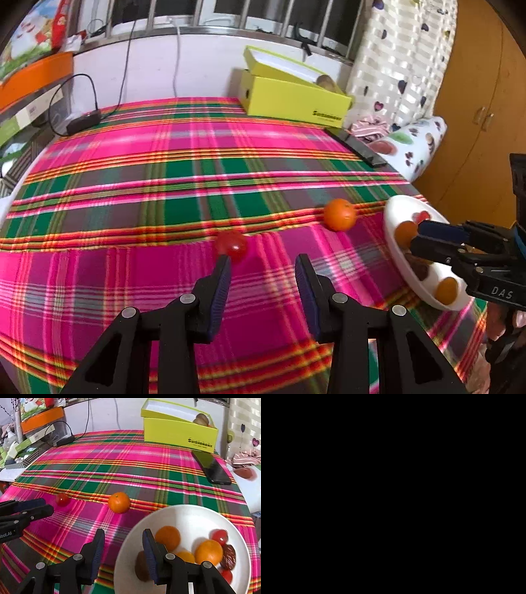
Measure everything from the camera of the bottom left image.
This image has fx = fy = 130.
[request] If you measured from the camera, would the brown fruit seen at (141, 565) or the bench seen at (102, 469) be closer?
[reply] The brown fruit
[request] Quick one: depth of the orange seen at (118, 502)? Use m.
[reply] About 0.199 meters
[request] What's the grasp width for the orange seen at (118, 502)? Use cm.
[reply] About 3.6 centimeters
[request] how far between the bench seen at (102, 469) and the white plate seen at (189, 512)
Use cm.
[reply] About 23.8 centimeters
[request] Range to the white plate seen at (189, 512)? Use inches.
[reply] About 6.9 inches
